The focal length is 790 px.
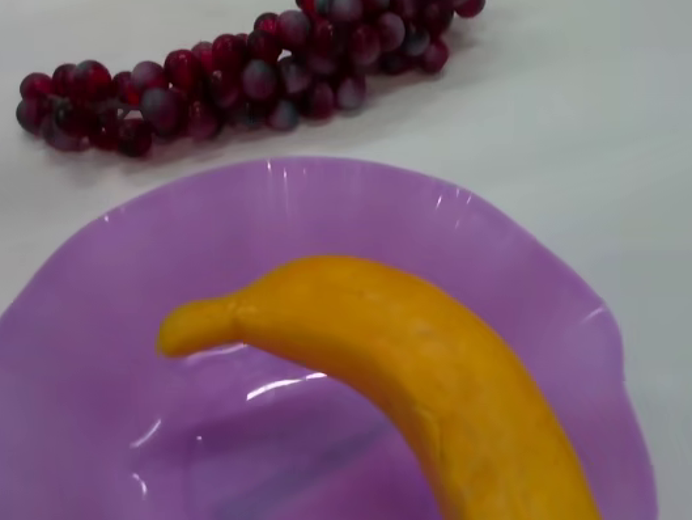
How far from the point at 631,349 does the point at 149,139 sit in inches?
9.91

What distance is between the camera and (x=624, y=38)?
1.564 feet

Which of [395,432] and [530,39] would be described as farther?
[530,39]

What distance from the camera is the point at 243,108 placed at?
0.416 metres

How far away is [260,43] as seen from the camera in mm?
411

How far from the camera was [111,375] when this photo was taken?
29.3 centimetres

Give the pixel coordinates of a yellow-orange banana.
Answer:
(449, 393)

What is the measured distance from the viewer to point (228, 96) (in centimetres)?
40.6

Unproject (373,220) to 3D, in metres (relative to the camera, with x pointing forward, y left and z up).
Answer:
(0.316, -0.011, 0.016)

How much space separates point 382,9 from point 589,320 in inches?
8.92

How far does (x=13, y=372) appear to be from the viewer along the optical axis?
269 millimetres

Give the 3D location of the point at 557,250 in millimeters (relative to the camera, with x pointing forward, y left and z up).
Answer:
(366, -99, 4)

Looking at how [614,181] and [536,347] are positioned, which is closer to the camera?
[536,347]

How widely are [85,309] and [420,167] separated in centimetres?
18.5

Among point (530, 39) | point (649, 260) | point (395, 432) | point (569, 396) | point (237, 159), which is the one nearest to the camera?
point (569, 396)

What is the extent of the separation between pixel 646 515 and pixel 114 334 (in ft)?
0.627

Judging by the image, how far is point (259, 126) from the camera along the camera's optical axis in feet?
1.401

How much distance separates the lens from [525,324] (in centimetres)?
28.9
